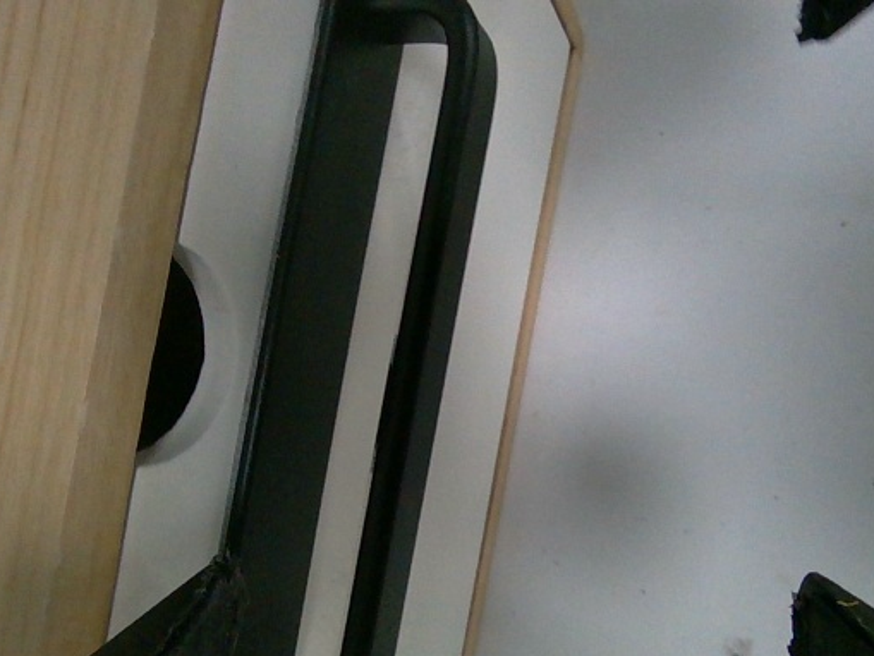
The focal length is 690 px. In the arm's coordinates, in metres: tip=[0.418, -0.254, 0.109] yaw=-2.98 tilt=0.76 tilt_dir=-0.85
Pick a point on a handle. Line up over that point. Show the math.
Handle: pixel (412, 430)
Where the gripper would land: (676, 521)
Gap right in the image ≈ -0.033 m
Gap up in the image ≈ 0.024 m
Image right, in the arm's axes = (cos(yaw), sin(yaw)) = (cos(-2.98), sin(-2.98)) = (-0.987, -0.161)
Image up, in the arm's axes = (-sin(yaw), cos(yaw)) = (0.161, -0.987)
Move = gap right × image right + gap up × image up = -0.033 × (-0.987, -0.161) + 0.024 × (0.161, -0.987) = (0.036, -0.018) m
Goal = tip + move = (0.418, -0.254) + (0.036, -0.018) = (0.454, -0.272) m
Distance to move = √(0.036² + (-0.018)²) = 0.040 m
Lined up to begin with (within 0.02 m)? 0.040 ≥ 0.02, so no
